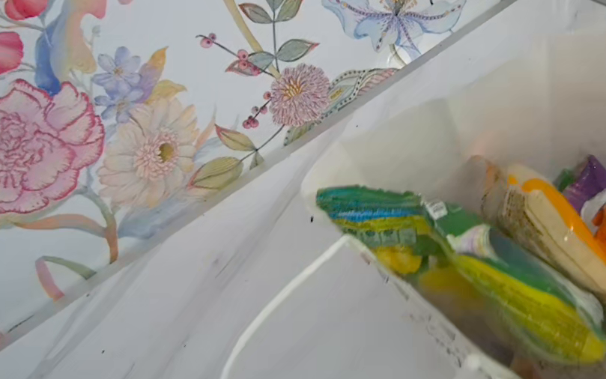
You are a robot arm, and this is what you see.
<question>distance camera the spot at pixel (153, 88)
A. 6.9 inches
B. 23.7 inches
C. 10.5 inches
D. 15.7 inches</question>
<answer>B</answer>
<question>distance camera the spot at pixel (146, 129)
A. 24.6 inches
B. 45.0 inches
C. 13.4 inches</question>
<answer>A</answer>
<question>Which one is deeper in the image, the spot at pixel (389, 335) or the spot at pixel (262, 120)?
A. the spot at pixel (262, 120)
B. the spot at pixel (389, 335)</question>
<answer>A</answer>
<question>Estimate the distance from the camera to the spot at pixel (202, 109).
A. 54.1 inches
B. 25.2 inches</question>
<answer>B</answer>
<question>what is distance of the spot at pixel (124, 306) to the camera
A. 11.4 inches
B. 50.5 inches
C. 24.0 inches</question>
<answer>C</answer>
